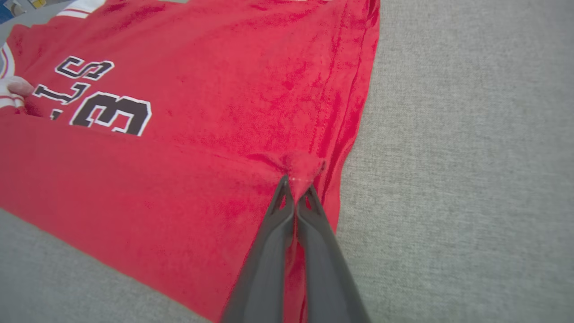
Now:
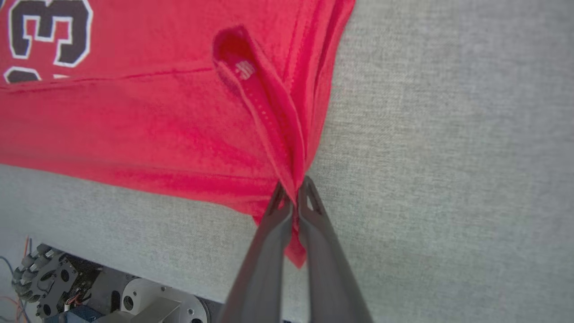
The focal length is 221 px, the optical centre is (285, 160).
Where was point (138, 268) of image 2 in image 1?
out of view
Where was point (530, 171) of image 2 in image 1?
out of view
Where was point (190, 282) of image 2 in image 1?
out of view
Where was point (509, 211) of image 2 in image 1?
out of view
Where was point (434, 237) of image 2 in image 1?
out of view
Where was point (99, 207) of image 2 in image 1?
out of view
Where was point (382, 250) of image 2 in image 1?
out of view
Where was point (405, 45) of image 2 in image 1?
[411, 298]
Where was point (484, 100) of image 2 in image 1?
out of view
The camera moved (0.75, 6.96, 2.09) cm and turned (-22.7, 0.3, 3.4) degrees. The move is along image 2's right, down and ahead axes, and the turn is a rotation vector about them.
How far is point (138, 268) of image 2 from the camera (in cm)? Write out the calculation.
Match in image 1: out of view, so can't triangulate
Depth ≈ 15.3 cm
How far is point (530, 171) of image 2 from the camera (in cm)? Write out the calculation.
Match in image 1: out of view, so can't triangulate
Depth ≈ 9.3 cm
